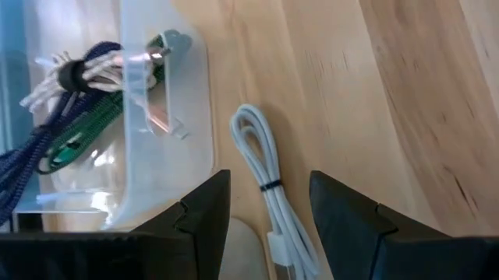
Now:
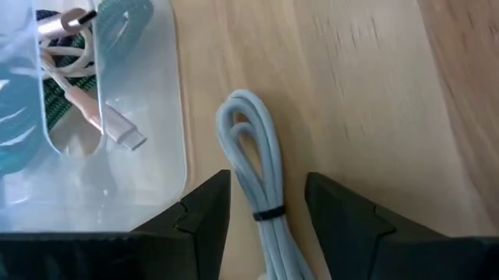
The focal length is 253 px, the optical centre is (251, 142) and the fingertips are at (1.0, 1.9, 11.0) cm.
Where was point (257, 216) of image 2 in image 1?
[263, 187]
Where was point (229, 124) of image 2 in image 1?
[239, 127]
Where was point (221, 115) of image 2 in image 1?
[233, 121]
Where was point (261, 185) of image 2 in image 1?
[264, 166]
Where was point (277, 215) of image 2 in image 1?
[276, 185]
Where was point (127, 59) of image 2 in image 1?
[171, 77]
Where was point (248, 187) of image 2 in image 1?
[255, 168]
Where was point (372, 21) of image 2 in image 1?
[344, 57]
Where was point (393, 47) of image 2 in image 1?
[358, 76]
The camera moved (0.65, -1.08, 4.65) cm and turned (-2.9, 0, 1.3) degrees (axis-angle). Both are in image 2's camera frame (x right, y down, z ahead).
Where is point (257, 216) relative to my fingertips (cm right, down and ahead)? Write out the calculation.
In image 1: (263, 187)
Lens distortion: small
Corrected for the turn = (263, 187) rotated by (2.9, 0, -1.3) degrees = (264, 174)
Parallax in y = 174 - 216 = -42 px
Pixels from centre = 174 - 142 = 32 px
Depth = (focal length × move down - pixels from centre × move ahead) / parallax = (253 × (-1.08) - 32 × 4.65) / (-42) = (-273.24 - 148.8) / (-42) = -422.04 / (-42) = 10.0 cm
Right of the camera = (x - centre x) × depth / focal length = (257 - 251) × 10.0 / 253 = 0.2 cm
Down from the camera = (y - centre y) × depth / focal length = (216 - 142) × 10.0 / 253 = 2.9 cm
Offset = (right, down, depth) - fingertips = (0.2, 2.9, 10.0) - (1.0, 1.9, 11.0) = (-0.8, 1.0, -1.0) cm
Between the fingers? yes
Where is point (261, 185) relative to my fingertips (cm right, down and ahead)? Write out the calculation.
In image 1: (264, 166)
Lens distortion: small
Corrected for the turn = (264, 166) rotated by (2.9, 0, -1.3) degrees = (264, 153)
Parallax in y = 153 - 185 = -32 px
Pixels from centre = 153 - 142 = 11 px
Depth = (focal length × move down - pixels from centre × move ahead) / parallax = (253 × (-1.08) - 11 × 4.65) / (-32) = (-273.24 - 51.15) / (-32) = -324.39 / (-32) = 10.1 cm
Right of the camera = (x - centre x) × depth / focal length = (261 - 251) × 10.1 / 253 = 0.4 cm
Down from the camera = (y - centre y) × depth / focal length = (185 - 142) × 10.1 / 253 = 1.7 cm
Offset = (right, down, depth) - fingertips = (0.4, 1.7, 10.1) - (1.0, 1.9, 11.0) = (-0.6, -0.2, -0.9) cm
Between the fingers? yes
